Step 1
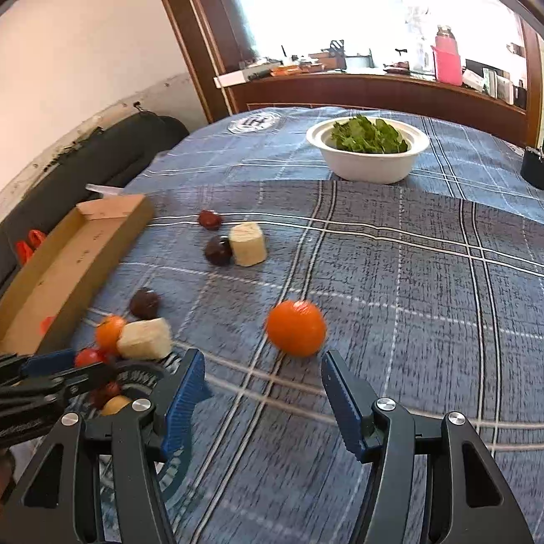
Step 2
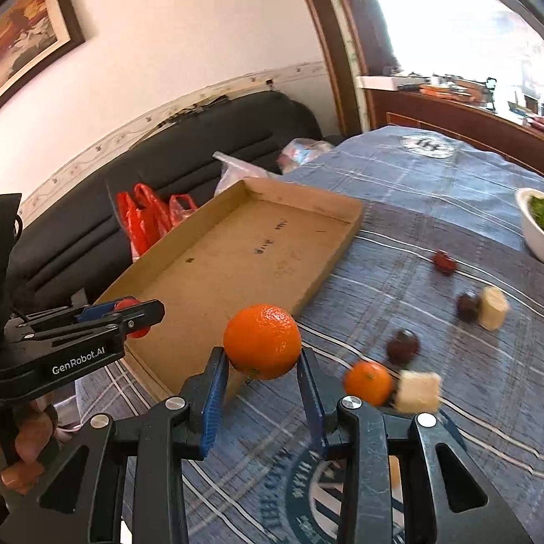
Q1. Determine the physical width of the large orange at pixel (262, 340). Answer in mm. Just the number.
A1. 34

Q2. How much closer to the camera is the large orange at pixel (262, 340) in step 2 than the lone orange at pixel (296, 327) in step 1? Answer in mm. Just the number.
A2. 37

